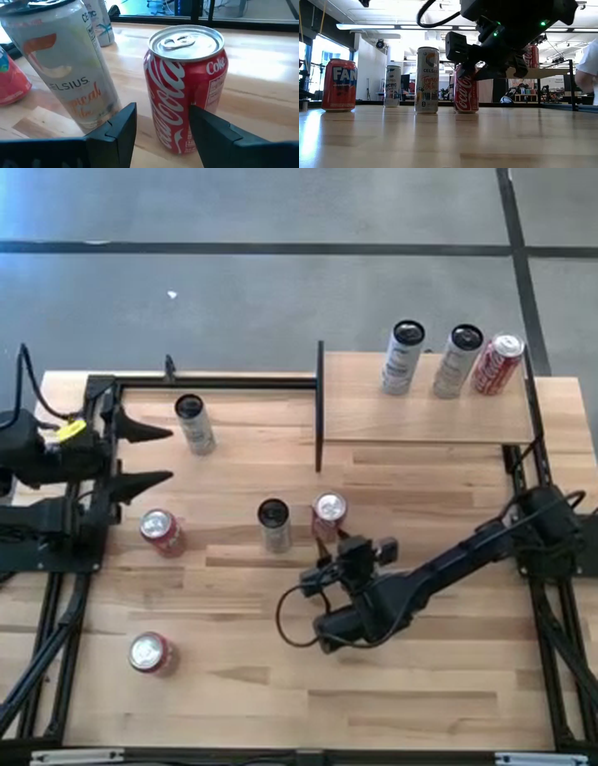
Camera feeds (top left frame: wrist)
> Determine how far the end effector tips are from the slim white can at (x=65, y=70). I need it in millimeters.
~82 mm
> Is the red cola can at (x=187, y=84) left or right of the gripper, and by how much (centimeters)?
right 1.2 cm
